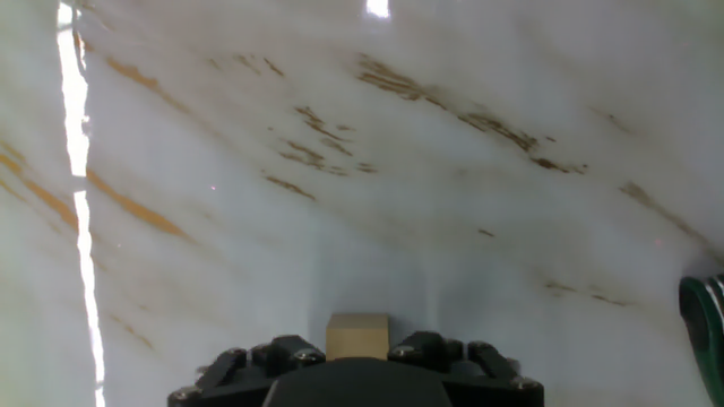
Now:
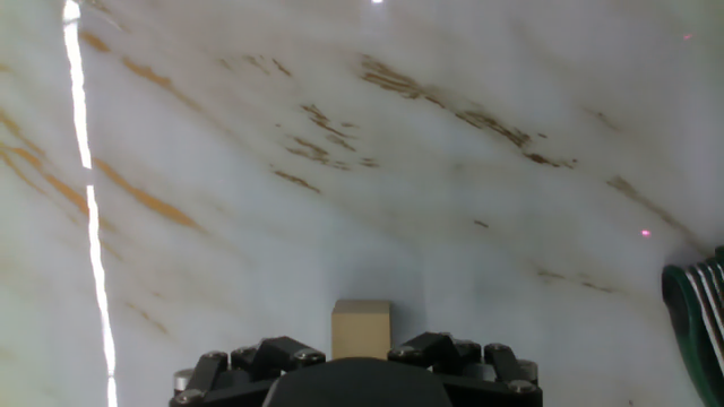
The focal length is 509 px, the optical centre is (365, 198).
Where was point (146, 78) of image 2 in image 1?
[132, 79]
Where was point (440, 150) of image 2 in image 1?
[441, 155]
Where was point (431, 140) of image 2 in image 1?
[432, 144]
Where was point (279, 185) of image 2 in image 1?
[272, 192]
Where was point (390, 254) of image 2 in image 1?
[389, 265]
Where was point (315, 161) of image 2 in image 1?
[309, 166]
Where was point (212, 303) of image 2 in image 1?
[200, 316]
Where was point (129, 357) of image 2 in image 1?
[113, 373]
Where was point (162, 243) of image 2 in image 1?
[148, 253]
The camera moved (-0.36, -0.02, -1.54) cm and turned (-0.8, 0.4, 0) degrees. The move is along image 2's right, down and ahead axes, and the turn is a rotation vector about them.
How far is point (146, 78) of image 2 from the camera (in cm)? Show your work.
Same point in image 1: (132, 79)
Lens distortion: small
Corrected for the turn = (132, 79) rotated by (0.8, -0.4, 0) degrees = (127, 71)
Shift in x = 127 − 146 = -19 px
Pixels from centre = 127 − 365 = -238 px
Depth = (focal length × move right − pixels from centre × move ahead) ÷ shift = (509 × (-0.36) − (-238) × (-1.54)) ÷ (-19) = (-183.24 − 366.52) ÷ (-19) = -549.76 ÷ (-19) = 28.9 cm
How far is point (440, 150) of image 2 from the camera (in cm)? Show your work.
Same point in image 1: (441, 155)
Lens distortion: small
Corrected for the turn = (441, 155) rotated by (0.8, -0.4, 0) degrees = (437, 148)
Shift in x = 437 − 440 = -3 px, too small to triangulate
Depth ≈ 28.2 cm
